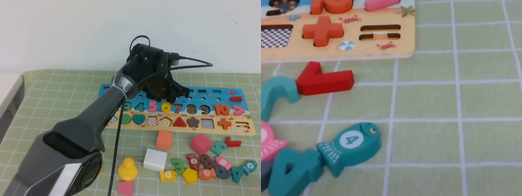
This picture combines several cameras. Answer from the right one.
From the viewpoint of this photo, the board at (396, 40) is 14.5 in away.
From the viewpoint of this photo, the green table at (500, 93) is 12.8 in away.
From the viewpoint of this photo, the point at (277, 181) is 10.3 in away.
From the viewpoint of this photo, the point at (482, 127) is 11.9 in away.
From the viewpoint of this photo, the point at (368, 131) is 11.5 in away.
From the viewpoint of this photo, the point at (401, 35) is 14.8 in away.
